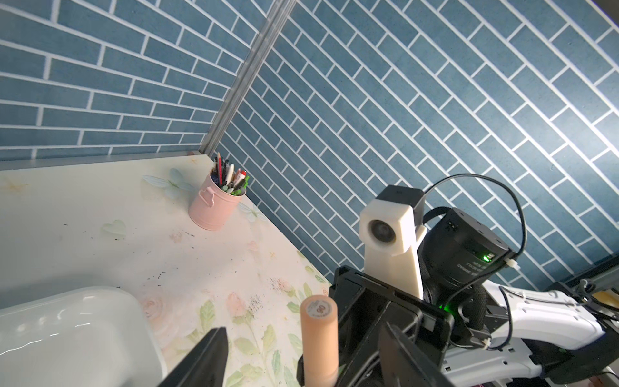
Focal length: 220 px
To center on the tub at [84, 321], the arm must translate left.
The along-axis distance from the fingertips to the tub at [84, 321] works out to 127 mm.
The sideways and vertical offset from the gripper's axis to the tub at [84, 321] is 286 mm to the left and 164 mm down.
